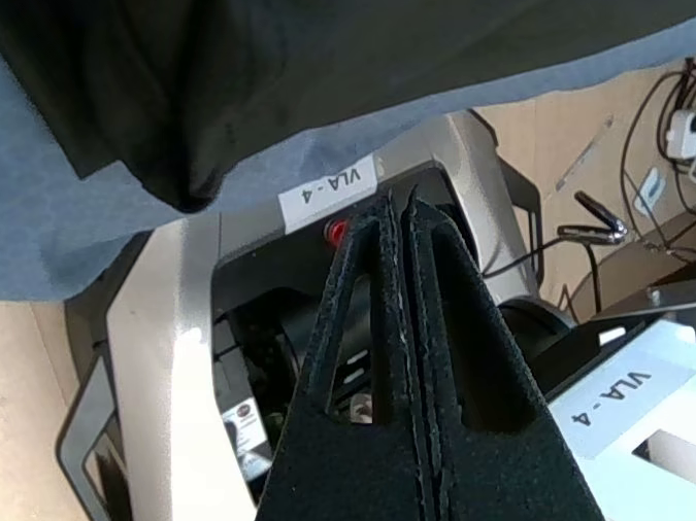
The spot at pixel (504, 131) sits 1056 mm from the camera.
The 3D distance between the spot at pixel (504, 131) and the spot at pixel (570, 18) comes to 873 mm.
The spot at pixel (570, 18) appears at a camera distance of 210 mm.
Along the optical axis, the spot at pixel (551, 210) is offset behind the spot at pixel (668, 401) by 788 mm.
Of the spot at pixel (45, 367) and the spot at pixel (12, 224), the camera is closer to the spot at pixel (12, 224).
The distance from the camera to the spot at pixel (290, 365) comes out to 703 mm.
